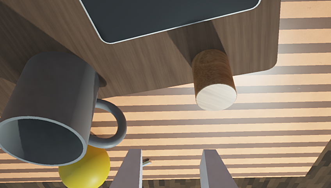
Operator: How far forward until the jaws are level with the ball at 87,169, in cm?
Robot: Estimated 10.9cm.
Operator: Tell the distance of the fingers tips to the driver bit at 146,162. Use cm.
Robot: Looks like 32.3cm.
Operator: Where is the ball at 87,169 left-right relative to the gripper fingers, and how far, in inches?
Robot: 3.8in to the left.
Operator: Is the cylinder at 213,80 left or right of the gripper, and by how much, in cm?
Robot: For the cylinder at 213,80: 4.1cm to the right.
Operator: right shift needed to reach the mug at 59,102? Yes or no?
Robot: no
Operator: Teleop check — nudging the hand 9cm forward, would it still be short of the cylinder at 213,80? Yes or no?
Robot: yes
